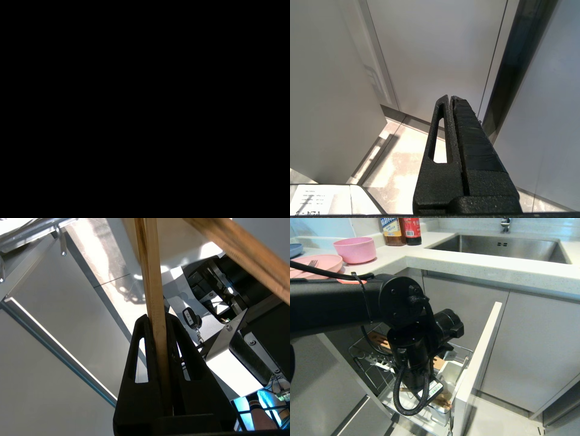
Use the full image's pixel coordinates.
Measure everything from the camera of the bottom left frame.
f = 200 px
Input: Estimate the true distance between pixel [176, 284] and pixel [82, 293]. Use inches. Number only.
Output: 12.2
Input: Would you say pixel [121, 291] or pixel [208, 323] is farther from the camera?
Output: pixel [121, 291]
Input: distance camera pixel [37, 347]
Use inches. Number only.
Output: 14.8
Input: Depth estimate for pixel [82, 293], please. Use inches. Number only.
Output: 25.4
